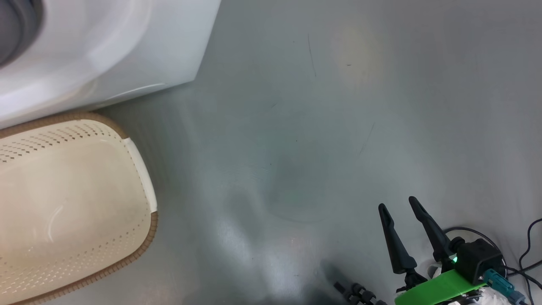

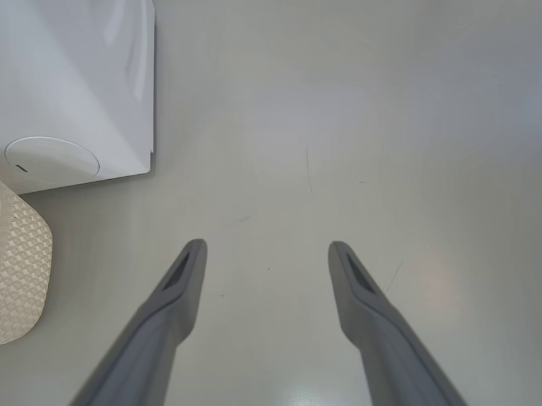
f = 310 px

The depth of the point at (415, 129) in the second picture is 0.48 m.
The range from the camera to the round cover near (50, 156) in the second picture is 0.37 m.
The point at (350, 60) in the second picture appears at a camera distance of 0.56 m.
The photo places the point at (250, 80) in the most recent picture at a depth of 0.55 m.
